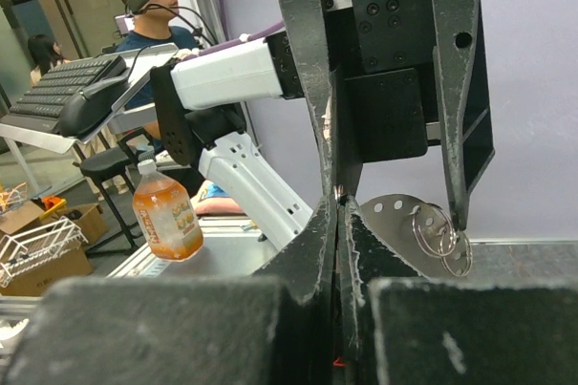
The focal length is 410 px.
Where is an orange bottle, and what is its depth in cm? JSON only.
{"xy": [163, 208], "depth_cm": 75.7}
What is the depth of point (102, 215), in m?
2.780
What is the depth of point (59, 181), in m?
3.665
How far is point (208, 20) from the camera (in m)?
0.710
